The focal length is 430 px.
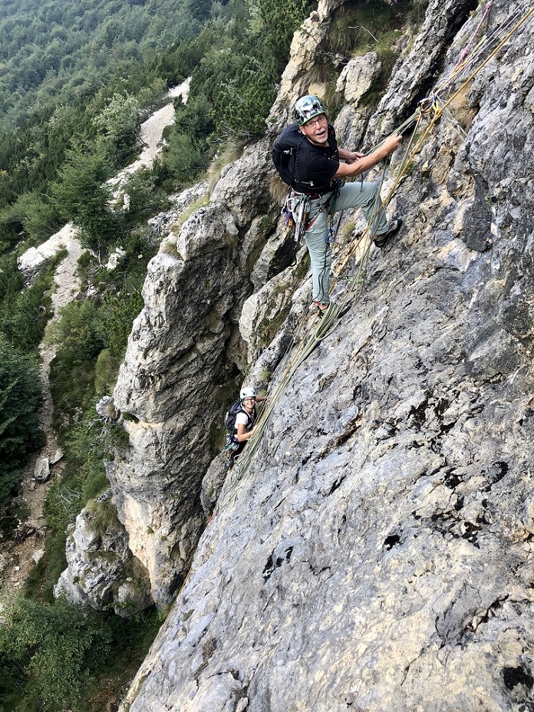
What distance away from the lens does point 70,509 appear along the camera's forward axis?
17375 mm

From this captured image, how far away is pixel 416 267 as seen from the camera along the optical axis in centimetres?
508

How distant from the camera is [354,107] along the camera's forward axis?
35.4 ft

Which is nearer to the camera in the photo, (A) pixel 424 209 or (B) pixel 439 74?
(A) pixel 424 209

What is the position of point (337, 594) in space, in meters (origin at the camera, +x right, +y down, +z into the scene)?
(0.58, 1.94, 3.49)

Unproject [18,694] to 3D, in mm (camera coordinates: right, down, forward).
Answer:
(-9054, 12357, 15711)

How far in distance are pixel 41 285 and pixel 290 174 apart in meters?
25.7

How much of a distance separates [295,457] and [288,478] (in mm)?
274

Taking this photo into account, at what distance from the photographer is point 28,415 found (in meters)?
20.7

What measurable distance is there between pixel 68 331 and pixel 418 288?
2168 centimetres

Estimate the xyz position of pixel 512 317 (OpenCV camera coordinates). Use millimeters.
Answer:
(1991, -315, 3498)

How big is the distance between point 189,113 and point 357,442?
30046mm

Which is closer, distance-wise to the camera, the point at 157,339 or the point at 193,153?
the point at 157,339

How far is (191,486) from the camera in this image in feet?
43.9

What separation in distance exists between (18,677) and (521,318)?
69.8 feet

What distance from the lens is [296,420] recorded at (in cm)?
591

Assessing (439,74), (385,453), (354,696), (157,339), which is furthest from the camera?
(157,339)

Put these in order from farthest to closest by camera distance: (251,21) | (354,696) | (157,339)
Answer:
1. (251,21)
2. (157,339)
3. (354,696)

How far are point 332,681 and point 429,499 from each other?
4.82 feet

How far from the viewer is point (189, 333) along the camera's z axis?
12.4 metres

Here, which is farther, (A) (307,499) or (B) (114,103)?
(B) (114,103)

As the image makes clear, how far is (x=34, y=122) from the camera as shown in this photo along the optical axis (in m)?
51.8

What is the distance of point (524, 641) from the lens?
7.90 ft
